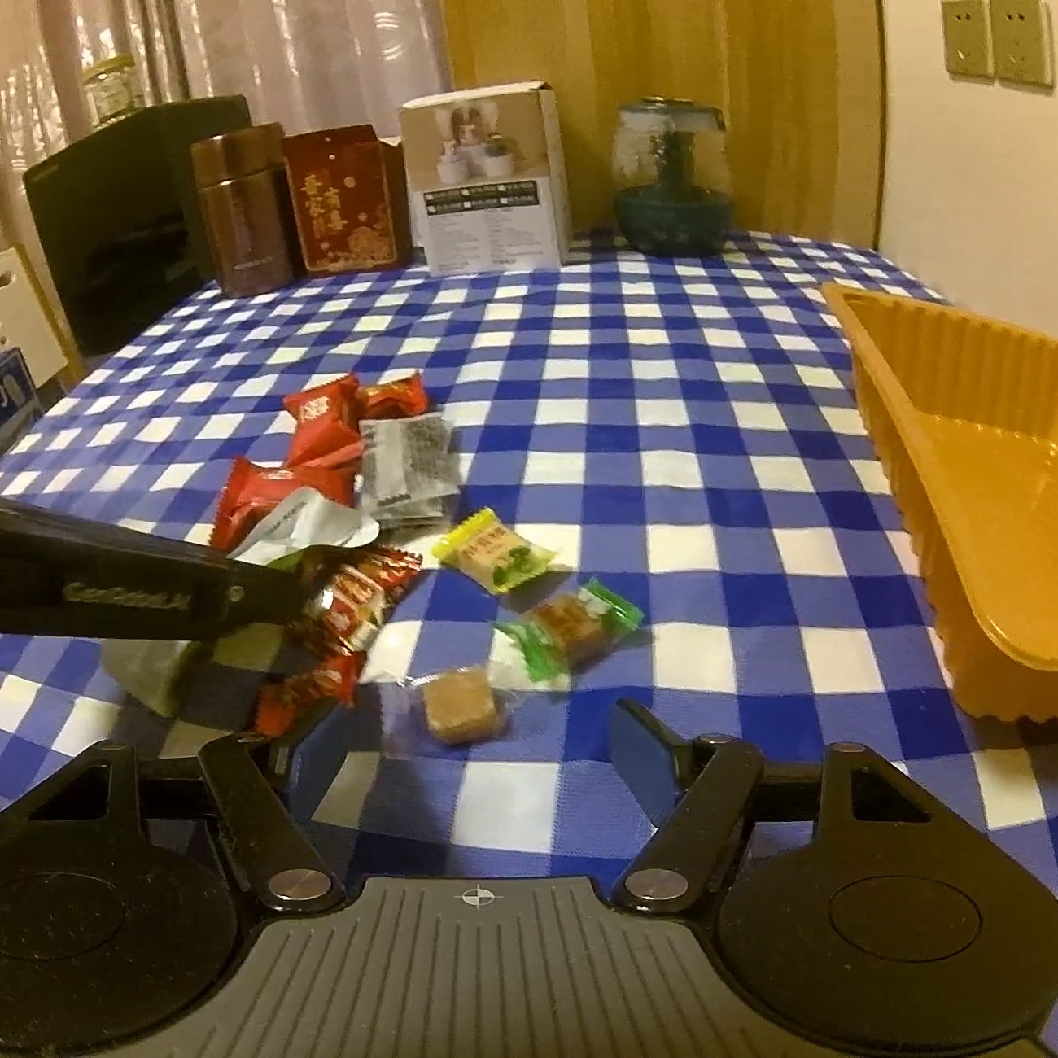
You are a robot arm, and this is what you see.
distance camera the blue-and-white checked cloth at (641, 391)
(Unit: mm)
334 mm.
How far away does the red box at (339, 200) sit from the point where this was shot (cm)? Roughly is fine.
55 cm.
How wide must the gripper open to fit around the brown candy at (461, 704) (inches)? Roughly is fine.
1 in.
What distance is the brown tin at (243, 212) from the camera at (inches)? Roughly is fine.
21 in.
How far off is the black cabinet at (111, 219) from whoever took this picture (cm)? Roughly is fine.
72 cm.
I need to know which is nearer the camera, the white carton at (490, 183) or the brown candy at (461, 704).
The brown candy.
